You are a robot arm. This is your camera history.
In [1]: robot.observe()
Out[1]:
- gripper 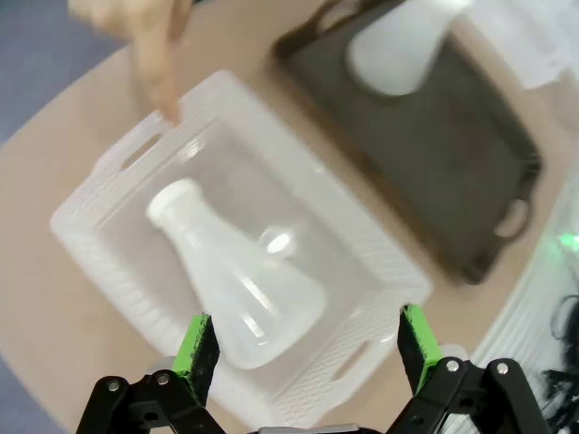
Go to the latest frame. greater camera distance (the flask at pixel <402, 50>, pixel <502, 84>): pixel <502, 84>
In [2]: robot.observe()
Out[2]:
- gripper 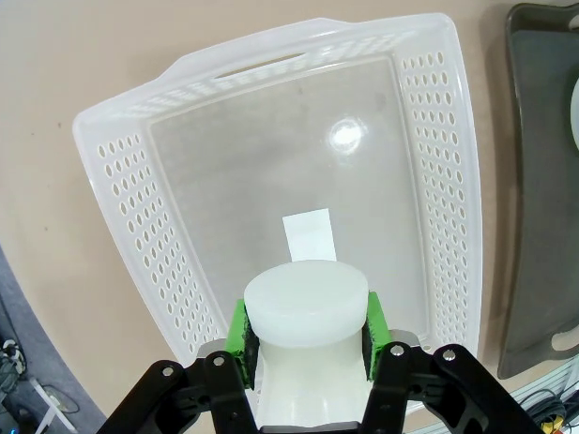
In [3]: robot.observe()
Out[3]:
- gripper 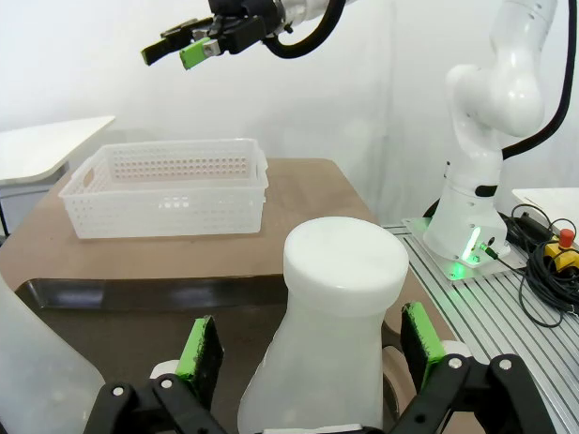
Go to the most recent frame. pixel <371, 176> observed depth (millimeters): 1354
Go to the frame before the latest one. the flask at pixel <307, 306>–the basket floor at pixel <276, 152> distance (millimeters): 143
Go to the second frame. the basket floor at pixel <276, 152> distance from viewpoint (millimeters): 238
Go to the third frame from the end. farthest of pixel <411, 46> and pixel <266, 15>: pixel <266, 15>
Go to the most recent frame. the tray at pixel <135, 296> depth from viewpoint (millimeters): 314
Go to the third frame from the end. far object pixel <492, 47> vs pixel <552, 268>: pixel <552, 268>
